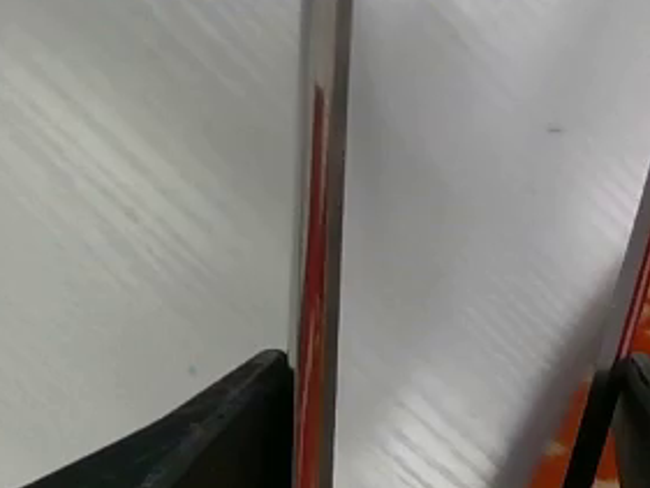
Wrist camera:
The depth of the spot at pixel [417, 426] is 0.221 metres.
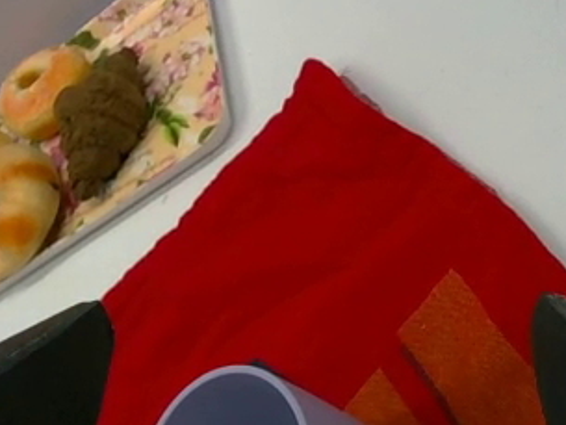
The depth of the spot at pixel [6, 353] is 0.115 metres.
